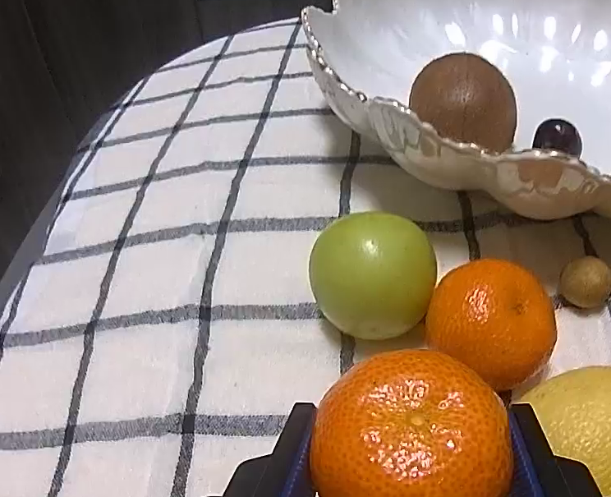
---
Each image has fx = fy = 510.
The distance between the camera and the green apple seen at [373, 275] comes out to 17.2cm.
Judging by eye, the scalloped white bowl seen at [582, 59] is 32.3cm from the camera.
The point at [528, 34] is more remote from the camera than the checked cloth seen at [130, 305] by 10.8cm.
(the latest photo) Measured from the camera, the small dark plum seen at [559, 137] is 22.8cm away.
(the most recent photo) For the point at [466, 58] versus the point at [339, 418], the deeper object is the point at [466, 58].
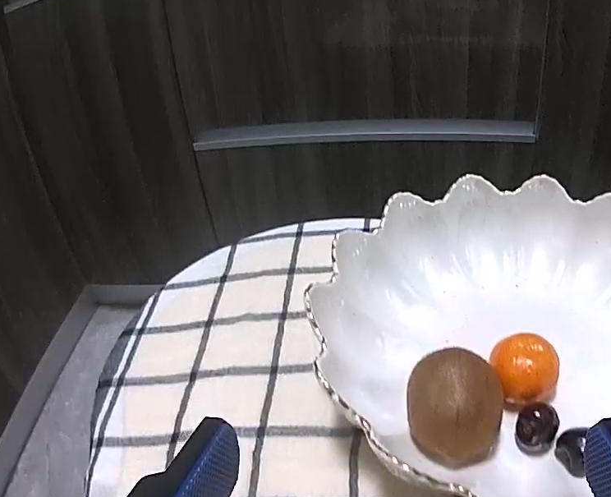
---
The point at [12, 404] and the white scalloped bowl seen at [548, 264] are 99.4cm apart.
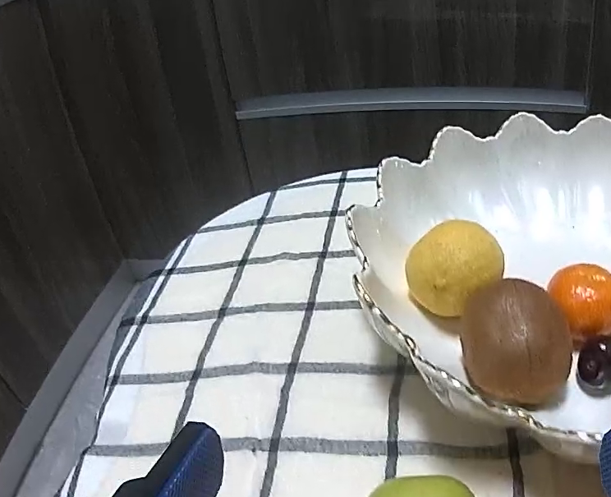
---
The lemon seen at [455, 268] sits 25.7cm from the camera.
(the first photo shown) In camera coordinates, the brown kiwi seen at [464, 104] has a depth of 22.1cm.
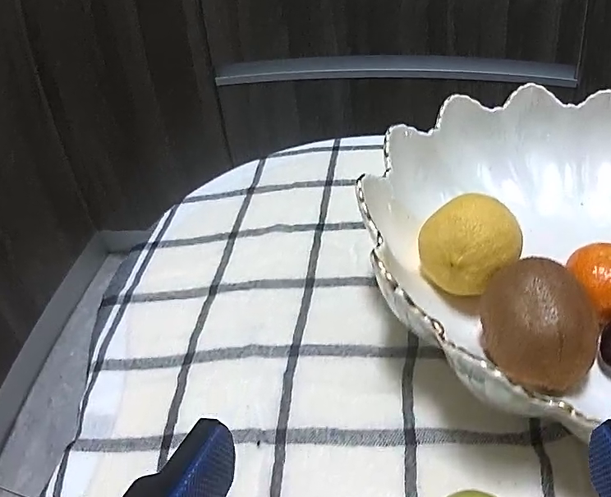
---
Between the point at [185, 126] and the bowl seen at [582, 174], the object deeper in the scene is the point at [185, 126].
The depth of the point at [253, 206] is 38.5cm.
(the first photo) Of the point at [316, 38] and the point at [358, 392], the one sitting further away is the point at [316, 38].
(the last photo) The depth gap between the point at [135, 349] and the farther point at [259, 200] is 10.1cm.
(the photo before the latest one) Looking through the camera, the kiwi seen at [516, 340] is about 21.4cm away.
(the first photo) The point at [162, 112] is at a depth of 35.9cm.
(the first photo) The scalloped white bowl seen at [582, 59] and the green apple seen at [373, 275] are 28.2cm apart.
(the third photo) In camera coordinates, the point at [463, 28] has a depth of 68.7cm.
